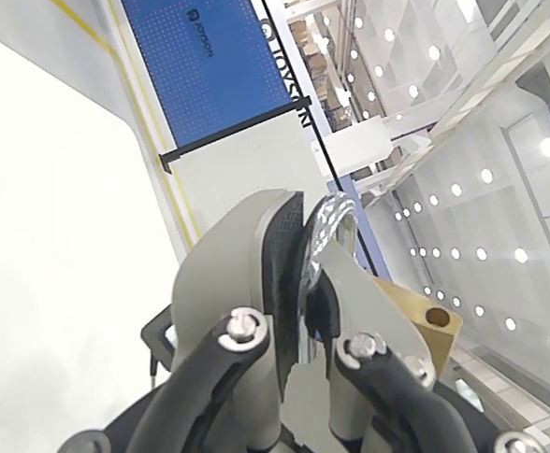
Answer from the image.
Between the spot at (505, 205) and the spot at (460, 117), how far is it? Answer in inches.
Roughly 49.0 inches

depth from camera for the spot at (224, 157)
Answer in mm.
Roughly 3204 millimeters

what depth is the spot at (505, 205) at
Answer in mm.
Roughly 5377 millimeters

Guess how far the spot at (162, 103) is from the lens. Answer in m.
Roughly 3.275 meters

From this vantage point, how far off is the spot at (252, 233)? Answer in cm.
Roughly 11.1 centimeters

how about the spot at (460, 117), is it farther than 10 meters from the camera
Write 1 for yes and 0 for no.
0

